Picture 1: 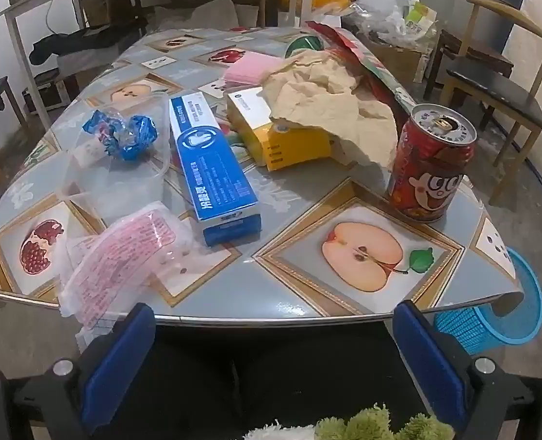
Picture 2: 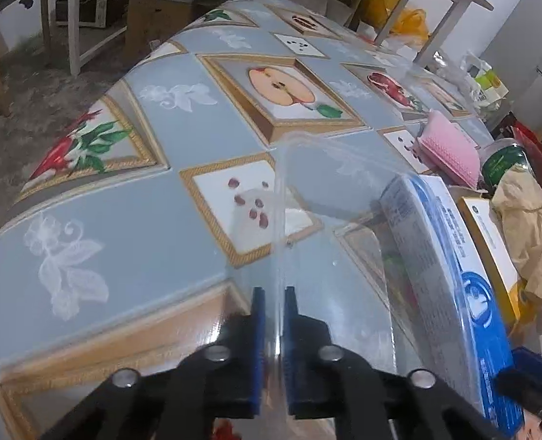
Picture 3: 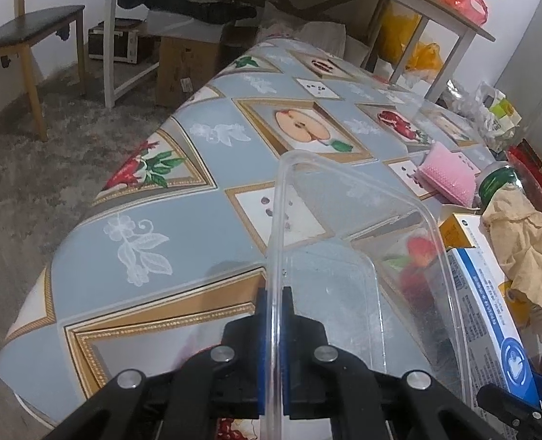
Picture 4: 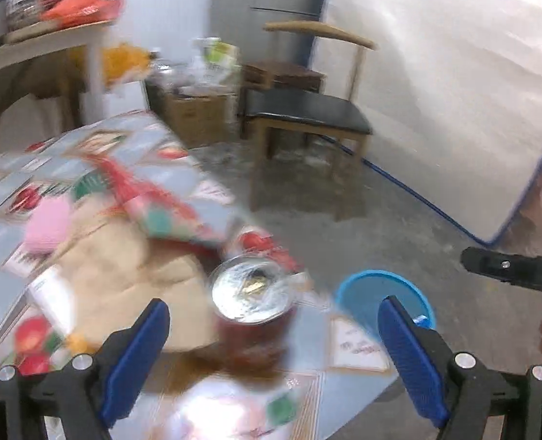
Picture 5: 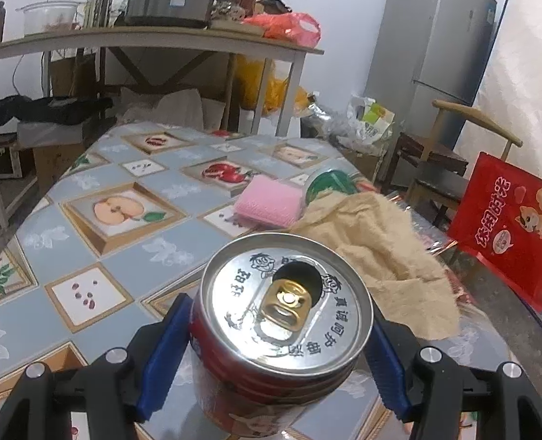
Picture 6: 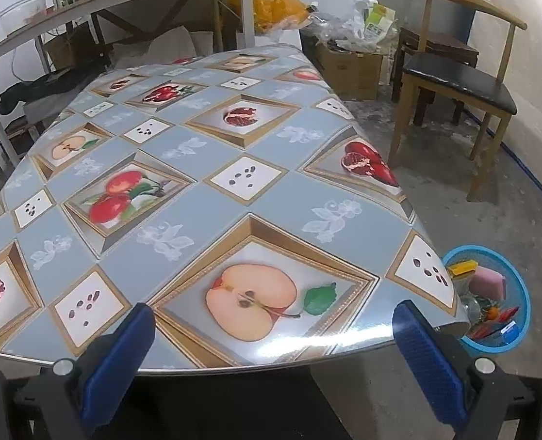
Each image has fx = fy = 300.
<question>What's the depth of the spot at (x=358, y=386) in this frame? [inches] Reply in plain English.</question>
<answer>From the viewpoint of this photo, the spot at (x=358, y=386) is 22.6 inches away.</answer>
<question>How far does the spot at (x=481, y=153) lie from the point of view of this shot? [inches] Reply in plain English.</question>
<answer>The spot at (x=481, y=153) appears at a camera distance of 45.4 inches.</answer>
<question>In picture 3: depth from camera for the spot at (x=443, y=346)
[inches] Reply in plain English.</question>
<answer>From where the picture was taken, the spot at (x=443, y=346) is about 6.5 inches away.</answer>
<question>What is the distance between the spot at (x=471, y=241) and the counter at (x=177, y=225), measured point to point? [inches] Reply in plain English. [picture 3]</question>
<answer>The segment joining the spot at (x=471, y=241) and the counter at (x=177, y=225) has a length of 10.3 inches.</answer>
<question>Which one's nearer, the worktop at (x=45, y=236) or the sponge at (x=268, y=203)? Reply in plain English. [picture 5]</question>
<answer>Of the worktop at (x=45, y=236) and the sponge at (x=268, y=203), the one in front from the camera's view is the worktop.</answer>
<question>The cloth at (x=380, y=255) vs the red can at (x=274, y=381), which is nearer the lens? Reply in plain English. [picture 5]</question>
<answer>Comparing the cloth at (x=380, y=255) with the red can at (x=274, y=381), the nearer to the camera is the red can.</answer>
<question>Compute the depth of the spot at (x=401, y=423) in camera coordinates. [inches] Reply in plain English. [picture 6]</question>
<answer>Measured from the camera, the spot at (x=401, y=423) is 19.7 inches away.</answer>
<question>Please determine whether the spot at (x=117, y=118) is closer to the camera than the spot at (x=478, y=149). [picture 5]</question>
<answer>Yes</answer>
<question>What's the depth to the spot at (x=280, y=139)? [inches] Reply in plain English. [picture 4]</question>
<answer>Seen from the camera, the spot at (x=280, y=139) lies at a depth of 67.9 inches.</answer>
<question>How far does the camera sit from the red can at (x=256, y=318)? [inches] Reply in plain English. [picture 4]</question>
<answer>The distance between the lens and the red can at (x=256, y=318) is 7.4 inches.</answer>
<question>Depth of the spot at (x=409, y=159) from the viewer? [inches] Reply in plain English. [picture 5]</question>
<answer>The spot at (x=409, y=159) appears at a camera distance of 55.4 inches.</answer>
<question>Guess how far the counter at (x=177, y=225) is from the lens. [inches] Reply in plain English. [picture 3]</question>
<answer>The counter at (x=177, y=225) is at a depth of 7.9 inches.</answer>
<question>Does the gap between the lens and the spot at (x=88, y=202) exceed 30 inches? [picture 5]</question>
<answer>No</answer>
